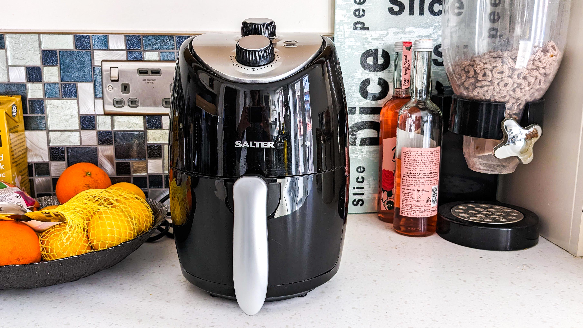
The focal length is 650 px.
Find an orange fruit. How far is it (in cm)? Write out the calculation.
Location: (80, 180)
Opposite edges: (55, 189), (106, 173)
Apparent size = √((106 − 55)² + (189 − 173)²) = 53 px
Physical size ≈ 7.6 cm
Distance from the camera = focal length × physical size ÷ apparent size = 650 × 7.6 ÷ 53 = 93.2 cm
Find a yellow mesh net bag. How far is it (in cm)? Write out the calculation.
Location: (95, 223)
Opposite edges: (41, 241), (148, 205)
Apparent size = √((148 − 41)² + (241 − 205)²) = 113 px
Physical size ≈ 13.5 cm
Distance from the camera = focal length × physical size ÷ apparent size = 650 × 13.5 ÷ 113 = 77.7 cm
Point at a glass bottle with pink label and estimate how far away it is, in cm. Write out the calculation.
Location: (417, 152)
Opposite edges: (414, 236), (422, 40)
Apparent size = √((422 − 414)² + (236 − 40)²) = 196 px
Physical size ≈ 27.6 cm
Distance from the camera = focal length × physical size ÷ apparent size = 650 × 27.6 ÷ 196 = 91.5 cm
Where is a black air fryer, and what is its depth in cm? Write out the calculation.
Location: (258, 163)
Opposite edges: (258, 18), (258, 310)
Apparent size = 310 − 18 = 292 px
Physical size ≈ 31.4 cm
Distance from the camera = focal length × physical size ÷ apparent size = 650 × 31.4 ÷ 292 = 69.9 cm
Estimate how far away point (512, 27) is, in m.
0.849
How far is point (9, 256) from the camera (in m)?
0.724
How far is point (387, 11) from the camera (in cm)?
98.5
